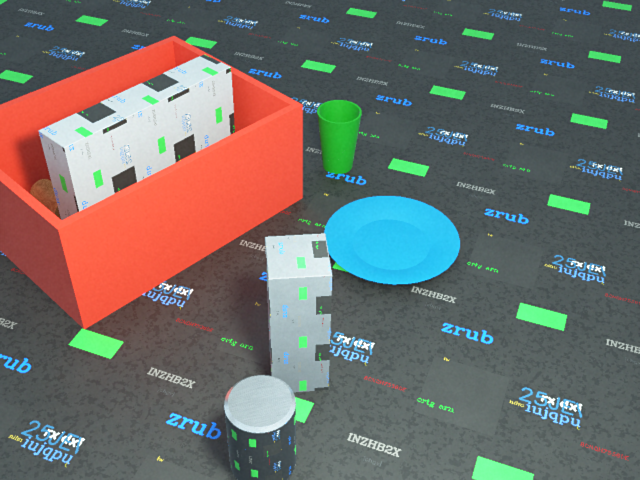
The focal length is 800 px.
Say the depth of point (257, 47). In inches, please. A rough figure will do.
Approximately 65 inches
How much further away from here is the cup @ (338, 134) than the can @ (261, 428) in inches? A rough figure will do.
Approximately 18 inches
Taking 100 inches as the threshold, is point (254, 117) beyond it from the camera? True or false?
False
